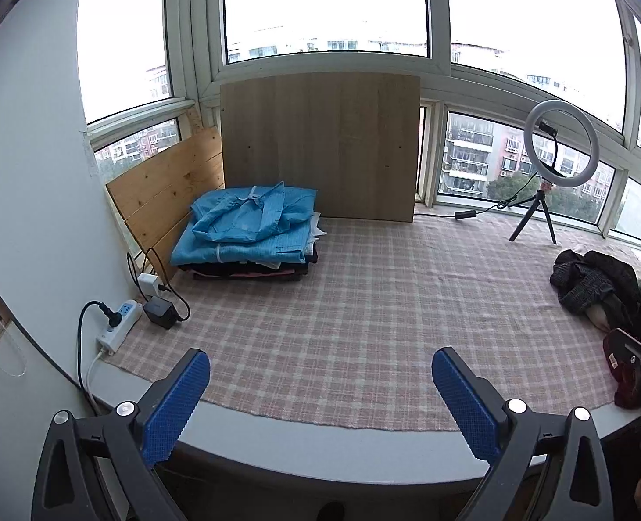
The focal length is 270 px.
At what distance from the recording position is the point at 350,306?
18.72 inches

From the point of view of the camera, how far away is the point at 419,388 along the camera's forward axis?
339mm

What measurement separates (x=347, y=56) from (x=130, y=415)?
0.771m

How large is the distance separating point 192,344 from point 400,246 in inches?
19.27

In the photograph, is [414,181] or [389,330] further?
[414,181]

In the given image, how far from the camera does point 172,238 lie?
1.870 ft

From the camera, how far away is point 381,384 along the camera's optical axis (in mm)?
351

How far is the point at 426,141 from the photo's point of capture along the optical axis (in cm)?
68.7

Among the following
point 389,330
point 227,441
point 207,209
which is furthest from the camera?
point 207,209

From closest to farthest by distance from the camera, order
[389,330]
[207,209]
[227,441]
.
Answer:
[227,441]
[389,330]
[207,209]

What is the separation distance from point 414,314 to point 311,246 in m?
0.235

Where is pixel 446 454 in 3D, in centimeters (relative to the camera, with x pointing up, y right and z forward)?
(-24.8, 16.3, 25.3)

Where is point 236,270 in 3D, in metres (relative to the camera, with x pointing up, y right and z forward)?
(-0.019, -0.166, 0.519)

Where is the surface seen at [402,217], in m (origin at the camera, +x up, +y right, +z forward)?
(0.118, 0.219, 0.698)

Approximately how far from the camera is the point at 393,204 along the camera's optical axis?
68.8 centimetres

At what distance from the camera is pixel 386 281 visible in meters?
0.522

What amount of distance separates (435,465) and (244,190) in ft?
2.161

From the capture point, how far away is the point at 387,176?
65.9 centimetres

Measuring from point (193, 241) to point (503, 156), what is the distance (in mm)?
921

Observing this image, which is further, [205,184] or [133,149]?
[205,184]

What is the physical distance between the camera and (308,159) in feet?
2.213

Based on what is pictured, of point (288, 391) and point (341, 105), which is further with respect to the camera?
point (341, 105)

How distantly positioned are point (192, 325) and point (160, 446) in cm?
42.7
